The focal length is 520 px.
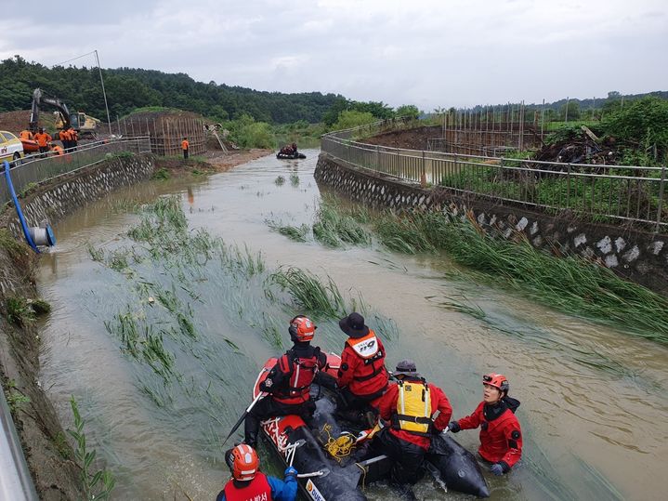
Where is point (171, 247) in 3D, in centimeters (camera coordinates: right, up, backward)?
(-377, 6, -1198)

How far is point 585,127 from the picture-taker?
1210cm

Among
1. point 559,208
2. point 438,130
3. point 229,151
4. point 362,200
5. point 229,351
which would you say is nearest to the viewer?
point 229,351

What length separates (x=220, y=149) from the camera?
4238 centimetres

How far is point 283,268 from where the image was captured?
10695 mm

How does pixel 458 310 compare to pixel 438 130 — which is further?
pixel 438 130

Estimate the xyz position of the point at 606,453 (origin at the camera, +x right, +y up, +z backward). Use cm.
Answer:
(259, -193, -491)

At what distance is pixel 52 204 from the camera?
15531mm

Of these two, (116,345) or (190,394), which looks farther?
(116,345)

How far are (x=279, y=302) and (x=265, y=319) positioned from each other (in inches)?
31.0

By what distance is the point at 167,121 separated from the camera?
1235 inches

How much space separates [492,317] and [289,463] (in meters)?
4.36

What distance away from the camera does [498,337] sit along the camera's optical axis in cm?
727

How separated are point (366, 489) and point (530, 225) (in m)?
6.78

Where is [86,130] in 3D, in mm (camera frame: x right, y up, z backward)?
(-15035, 7291, -31422)

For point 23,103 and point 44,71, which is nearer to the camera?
point 23,103

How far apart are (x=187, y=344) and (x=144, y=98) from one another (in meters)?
60.0

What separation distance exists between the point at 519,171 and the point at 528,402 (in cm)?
572

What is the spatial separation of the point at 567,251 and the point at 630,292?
145 centimetres

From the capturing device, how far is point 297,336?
4973 millimetres

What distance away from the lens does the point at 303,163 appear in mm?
35500

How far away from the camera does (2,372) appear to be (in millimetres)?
4715

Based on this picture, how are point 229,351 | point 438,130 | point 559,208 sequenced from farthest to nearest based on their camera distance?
point 438,130, point 559,208, point 229,351
